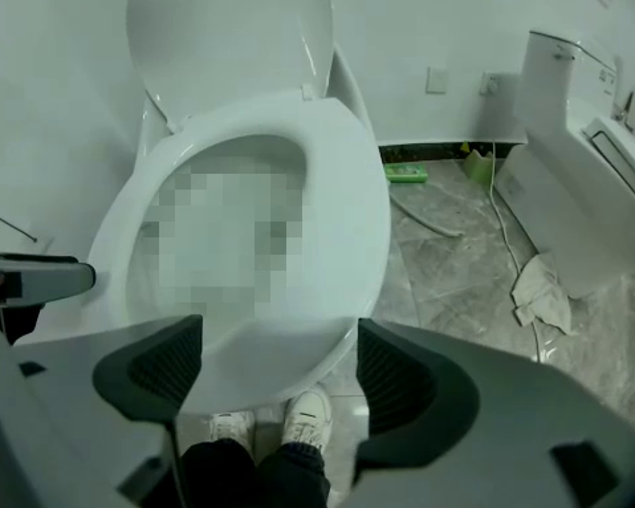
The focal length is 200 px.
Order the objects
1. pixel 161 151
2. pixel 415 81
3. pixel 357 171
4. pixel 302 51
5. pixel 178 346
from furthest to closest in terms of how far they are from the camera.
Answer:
pixel 415 81, pixel 161 151, pixel 302 51, pixel 357 171, pixel 178 346

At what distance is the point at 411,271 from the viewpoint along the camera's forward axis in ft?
1.910

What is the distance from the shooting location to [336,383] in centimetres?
45.0

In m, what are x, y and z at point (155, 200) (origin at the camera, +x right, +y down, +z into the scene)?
(-0.235, -0.072, 0.227)

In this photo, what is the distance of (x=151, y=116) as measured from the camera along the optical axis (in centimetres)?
24.7

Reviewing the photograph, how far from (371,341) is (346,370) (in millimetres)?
458

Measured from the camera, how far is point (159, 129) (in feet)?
0.882

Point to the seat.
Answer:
(347, 232)

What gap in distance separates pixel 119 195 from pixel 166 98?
0.213 metres

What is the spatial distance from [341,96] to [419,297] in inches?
20.51

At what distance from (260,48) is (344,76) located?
0.146 meters

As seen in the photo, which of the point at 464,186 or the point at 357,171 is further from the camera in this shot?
the point at 464,186

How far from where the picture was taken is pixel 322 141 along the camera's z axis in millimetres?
215

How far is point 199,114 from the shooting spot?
0.275m

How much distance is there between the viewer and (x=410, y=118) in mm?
644

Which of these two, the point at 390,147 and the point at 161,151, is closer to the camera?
the point at 161,151

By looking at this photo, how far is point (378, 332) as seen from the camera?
82 millimetres

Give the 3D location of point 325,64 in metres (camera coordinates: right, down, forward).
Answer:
(0.026, -0.295, 0.235)
